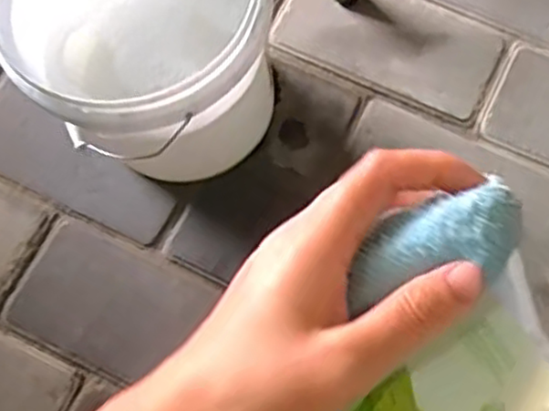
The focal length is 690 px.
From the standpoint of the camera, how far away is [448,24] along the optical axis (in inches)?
35.55

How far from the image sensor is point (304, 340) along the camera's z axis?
8.96 inches

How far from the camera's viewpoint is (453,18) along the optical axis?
2.969ft

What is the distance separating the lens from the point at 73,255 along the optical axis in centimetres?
86.8

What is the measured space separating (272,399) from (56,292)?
688 mm

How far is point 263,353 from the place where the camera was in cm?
22.9

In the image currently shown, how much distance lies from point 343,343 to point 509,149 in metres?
0.68

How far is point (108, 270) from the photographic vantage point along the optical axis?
870 mm

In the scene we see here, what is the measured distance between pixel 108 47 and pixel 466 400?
0.67m

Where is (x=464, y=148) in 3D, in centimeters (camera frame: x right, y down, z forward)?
(24.1, -7.1, 84.4)

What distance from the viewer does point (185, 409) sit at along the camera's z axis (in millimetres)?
230

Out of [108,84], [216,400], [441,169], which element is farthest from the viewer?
[108,84]

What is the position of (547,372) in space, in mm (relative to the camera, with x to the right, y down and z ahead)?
(100, 61, 238)

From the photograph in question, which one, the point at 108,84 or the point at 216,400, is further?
the point at 108,84

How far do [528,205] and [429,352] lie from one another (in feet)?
1.97

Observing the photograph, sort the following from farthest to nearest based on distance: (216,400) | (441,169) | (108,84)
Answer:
(108,84)
(441,169)
(216,400)

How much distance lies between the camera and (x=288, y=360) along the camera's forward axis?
225 mm

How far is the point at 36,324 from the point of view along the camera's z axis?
85.7 centimetres

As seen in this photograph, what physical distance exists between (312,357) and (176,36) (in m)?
0.61

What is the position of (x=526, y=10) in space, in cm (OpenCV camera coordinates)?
(34.0, -26.1, 90.1)

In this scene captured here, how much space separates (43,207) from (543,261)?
0.62 meters

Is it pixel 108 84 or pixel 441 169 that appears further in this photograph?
pixel 108 84
